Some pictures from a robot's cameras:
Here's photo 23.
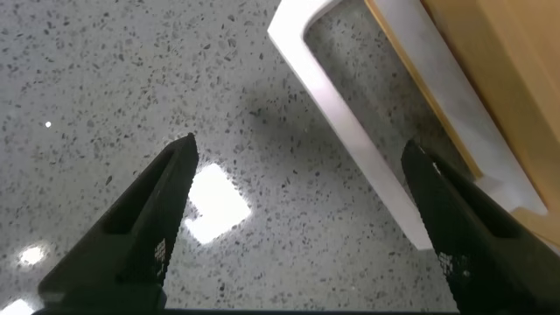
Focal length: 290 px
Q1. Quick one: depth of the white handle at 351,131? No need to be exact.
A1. 5 inches.

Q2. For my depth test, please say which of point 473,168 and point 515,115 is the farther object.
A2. Point 473,168 is the farther one.

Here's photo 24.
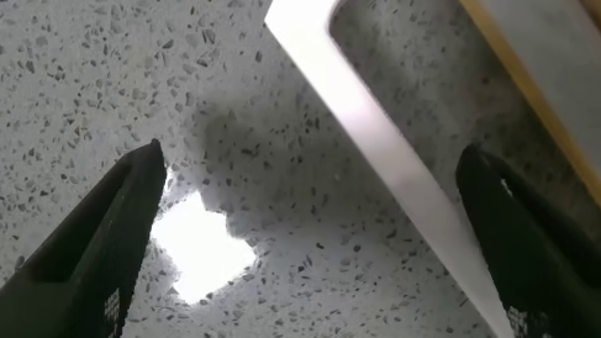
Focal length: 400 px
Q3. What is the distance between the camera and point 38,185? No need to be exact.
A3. Maybe 6 inches.

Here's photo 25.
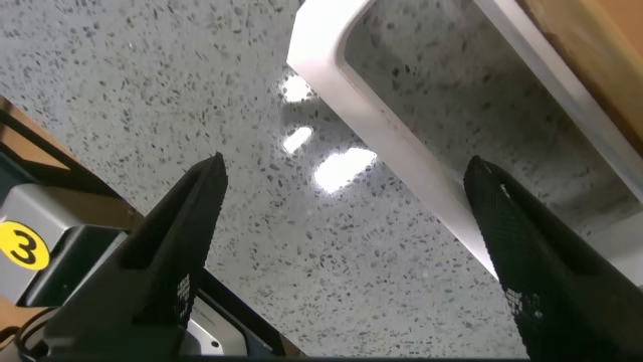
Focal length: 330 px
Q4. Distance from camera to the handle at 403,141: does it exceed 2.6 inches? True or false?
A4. true

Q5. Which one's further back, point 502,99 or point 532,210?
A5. Point 502,99 is farther.

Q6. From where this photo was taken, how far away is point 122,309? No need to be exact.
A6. About 3 inches.

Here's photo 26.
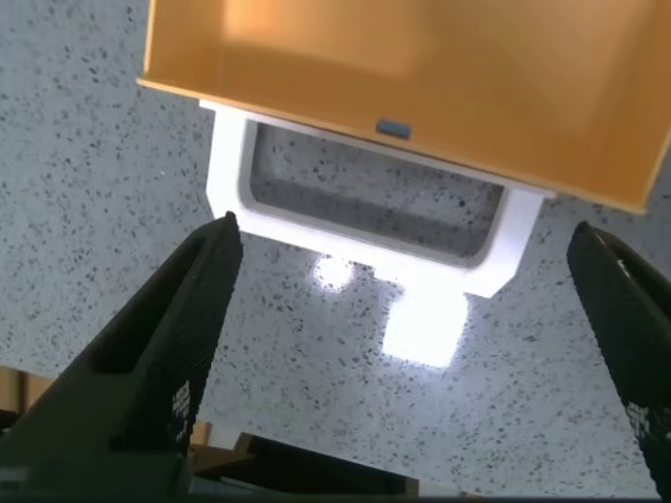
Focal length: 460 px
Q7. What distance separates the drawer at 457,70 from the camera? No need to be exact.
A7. I'd say 8 inches.

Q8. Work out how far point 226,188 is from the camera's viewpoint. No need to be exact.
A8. The camera is 8 inches from point 226,188.

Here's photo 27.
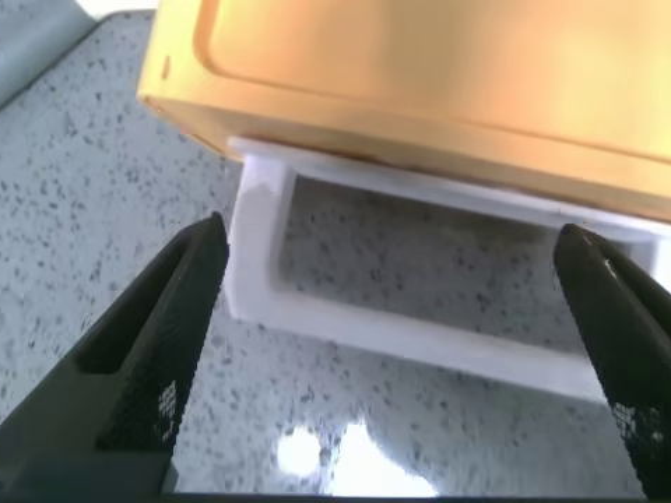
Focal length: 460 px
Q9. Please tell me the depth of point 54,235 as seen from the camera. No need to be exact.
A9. Depth: 8 inches.

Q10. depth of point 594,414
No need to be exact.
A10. About 7 inches from the camera.

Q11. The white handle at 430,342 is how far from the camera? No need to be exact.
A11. Looks like 6 inches.

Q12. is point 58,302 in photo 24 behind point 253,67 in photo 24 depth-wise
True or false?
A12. false

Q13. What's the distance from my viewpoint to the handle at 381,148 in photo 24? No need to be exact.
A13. Estimated at 4 inches.

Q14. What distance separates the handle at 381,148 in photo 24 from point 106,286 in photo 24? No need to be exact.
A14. I'd say 3 inches.

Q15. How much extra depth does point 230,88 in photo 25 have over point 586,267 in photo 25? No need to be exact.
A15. Point 230,88 in photo 25 sits 3 inches further back.

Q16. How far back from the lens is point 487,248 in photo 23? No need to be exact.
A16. I'd estimate 3 inches.

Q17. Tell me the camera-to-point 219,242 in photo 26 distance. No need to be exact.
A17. It's roughly 4 inches from the lens.

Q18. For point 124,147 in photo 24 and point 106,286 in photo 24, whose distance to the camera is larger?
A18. Point 124,147 in photo 24, it's more distant.

